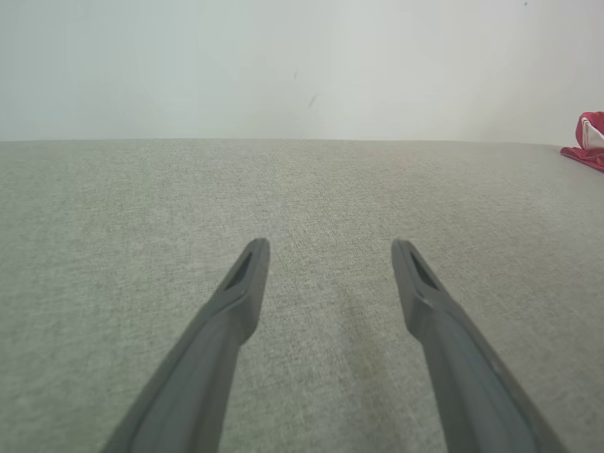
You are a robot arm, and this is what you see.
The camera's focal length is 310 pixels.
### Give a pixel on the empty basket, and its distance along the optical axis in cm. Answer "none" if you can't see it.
none

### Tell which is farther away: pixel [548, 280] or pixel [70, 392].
Pixel [548, 280]

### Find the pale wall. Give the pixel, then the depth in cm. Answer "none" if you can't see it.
[294, 63], 42 centimetres

